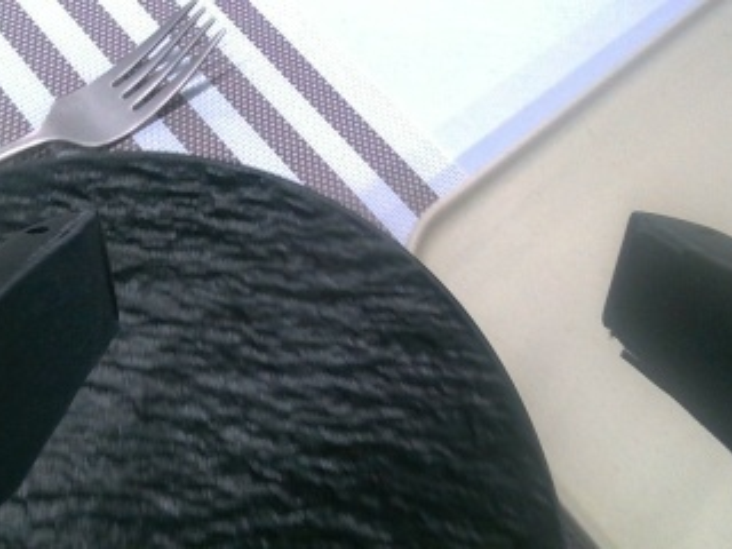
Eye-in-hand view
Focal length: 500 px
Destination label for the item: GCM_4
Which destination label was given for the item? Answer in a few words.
GCM_4
What's the camera's distance to the spot at pixel (x=701, y=191)? A rough figure will do. Use a full sentence.
Seen from the camera, the spot at pixel (x=701, y=191) lies at a depth of 196 mm.
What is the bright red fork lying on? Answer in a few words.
The fork is silver, on striped fabric.
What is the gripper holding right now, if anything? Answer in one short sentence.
The gripper is open and isn't holding anything.
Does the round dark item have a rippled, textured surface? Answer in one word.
Yes
